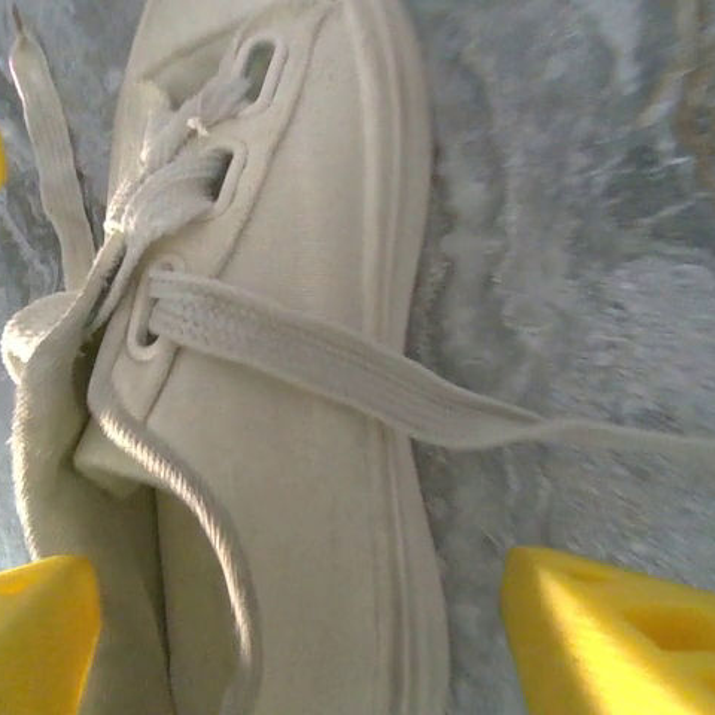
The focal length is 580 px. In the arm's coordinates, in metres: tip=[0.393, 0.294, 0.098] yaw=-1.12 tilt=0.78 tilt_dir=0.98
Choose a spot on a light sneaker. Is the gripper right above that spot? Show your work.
Light sneaker: pixel (301, 130)
Where the gripper would land: (423, 536)
Gap right in the picture: about -0.006 m
Gap up in the picture: about 0.093 m
Picture right, in the arm's axes = (cos(yaw), sin(yaw)) = (cos(-1.12), sin(-1.12)) = (0.436, -0.900)
Picture up, in the arm's axes = (-sin(yaw), cos(yaw)) = (0.900, 0.436)
Move = gap right * picture right + gap up * picture up = -0.006 * (0.436, -0.900) + 0.093 * (0.900, 0.436) = (0.081, 0.046) m
New position = tip + move = (0.393, 0.294) + (0.081, 0.046) = (0.474, 0.340) m
Length of the move = sqrt(0.081^2 + 0.046^2) = 0.093 m
Lined up (within 0.02 m)? 0.093 >= 0.02, so no
